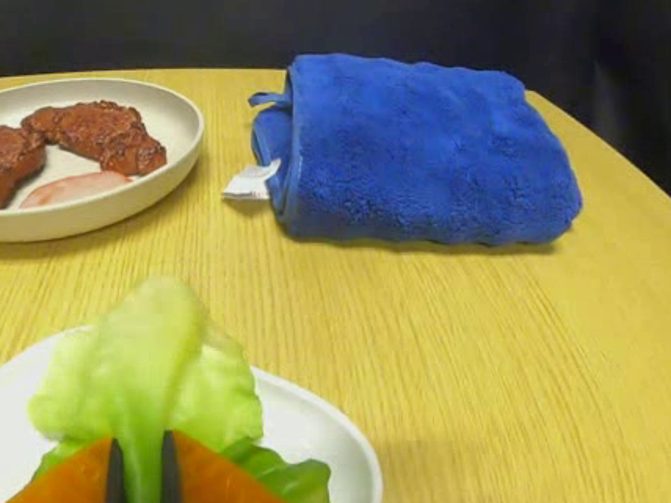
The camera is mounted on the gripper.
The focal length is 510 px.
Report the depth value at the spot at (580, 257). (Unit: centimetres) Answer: 32.2 cm, roughly.
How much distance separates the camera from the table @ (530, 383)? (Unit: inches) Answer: I'd say 8.9 in.
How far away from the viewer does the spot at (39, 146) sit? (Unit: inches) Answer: It's 11.9 in away.
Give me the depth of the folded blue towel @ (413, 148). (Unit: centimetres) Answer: That's 28.1 cm.
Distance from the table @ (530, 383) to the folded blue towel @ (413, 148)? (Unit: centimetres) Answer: The distance is about 15.2 cm.
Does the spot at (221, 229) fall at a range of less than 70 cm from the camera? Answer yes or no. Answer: yes
